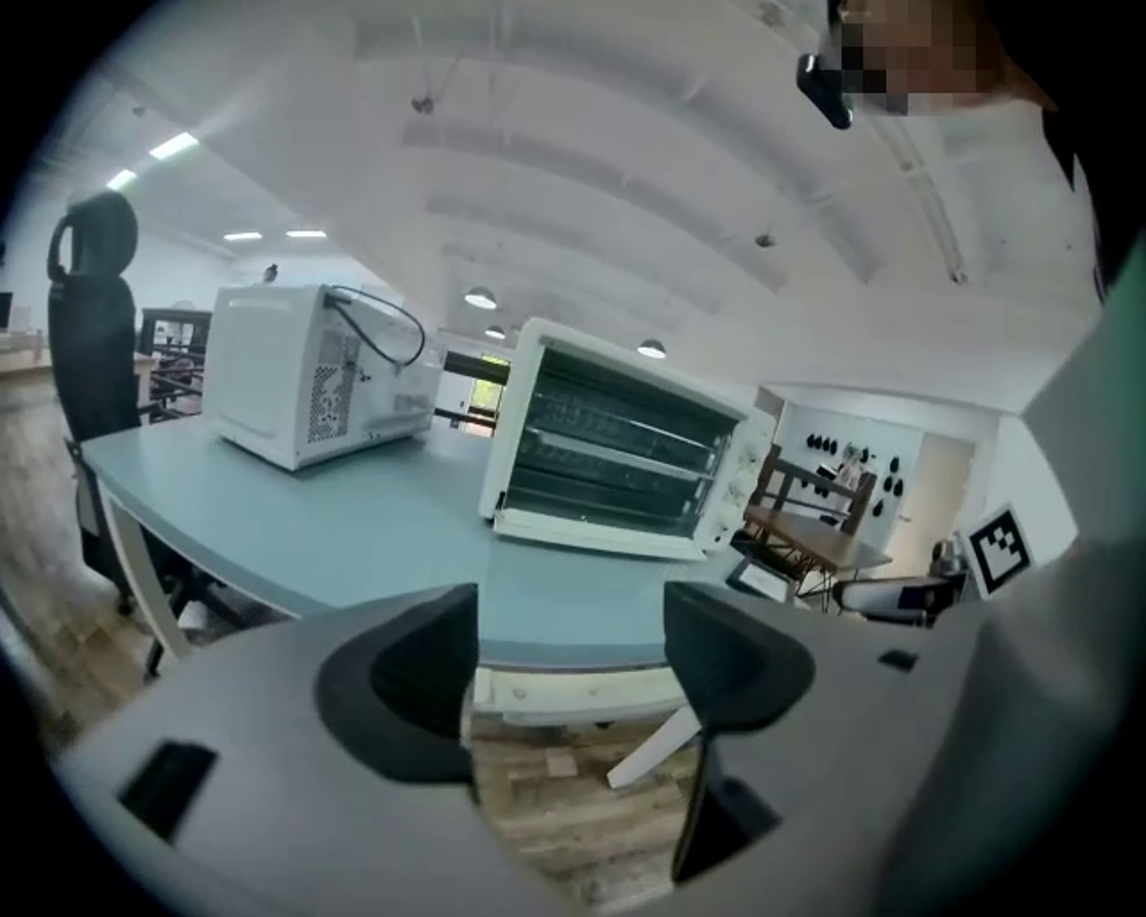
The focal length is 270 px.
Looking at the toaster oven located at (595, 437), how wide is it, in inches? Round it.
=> 10 in
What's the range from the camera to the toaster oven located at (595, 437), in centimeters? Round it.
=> 36 cm
